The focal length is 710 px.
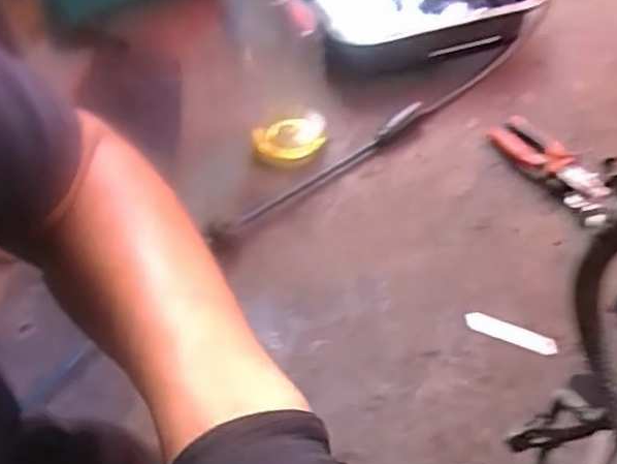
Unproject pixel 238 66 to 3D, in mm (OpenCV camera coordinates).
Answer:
(-109, -258, 1115)

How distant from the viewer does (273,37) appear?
1.112 meters

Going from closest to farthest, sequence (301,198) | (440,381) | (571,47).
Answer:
(440,381)
(301,198)
(571,47)

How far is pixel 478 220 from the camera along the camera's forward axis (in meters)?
0.974

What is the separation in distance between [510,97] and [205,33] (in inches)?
19.84

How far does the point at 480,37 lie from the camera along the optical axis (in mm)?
1118

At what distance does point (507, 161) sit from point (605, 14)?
0.431 m

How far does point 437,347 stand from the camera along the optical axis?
2.818 feet

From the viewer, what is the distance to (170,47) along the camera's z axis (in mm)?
1124

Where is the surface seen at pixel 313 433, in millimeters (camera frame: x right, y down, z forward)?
(2, 75, 263)

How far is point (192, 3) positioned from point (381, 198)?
425 mm

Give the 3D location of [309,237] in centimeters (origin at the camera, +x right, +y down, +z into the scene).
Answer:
(0.1, 0.7, 100.5)

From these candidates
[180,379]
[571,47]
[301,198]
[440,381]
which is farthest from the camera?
[571,47]

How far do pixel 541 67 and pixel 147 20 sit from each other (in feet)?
2.139

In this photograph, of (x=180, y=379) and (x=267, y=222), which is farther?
(x=267, y=222)

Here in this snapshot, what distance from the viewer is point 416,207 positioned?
1.012 m

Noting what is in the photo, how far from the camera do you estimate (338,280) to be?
939mm

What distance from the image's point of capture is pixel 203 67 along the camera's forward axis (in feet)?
3.693

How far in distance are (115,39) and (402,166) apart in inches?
19.62

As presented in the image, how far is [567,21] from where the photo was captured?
1.284 meters

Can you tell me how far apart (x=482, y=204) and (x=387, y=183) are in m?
0.143

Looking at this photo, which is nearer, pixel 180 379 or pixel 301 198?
pixel 180 379

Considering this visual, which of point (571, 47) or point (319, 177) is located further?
point (571, 47)
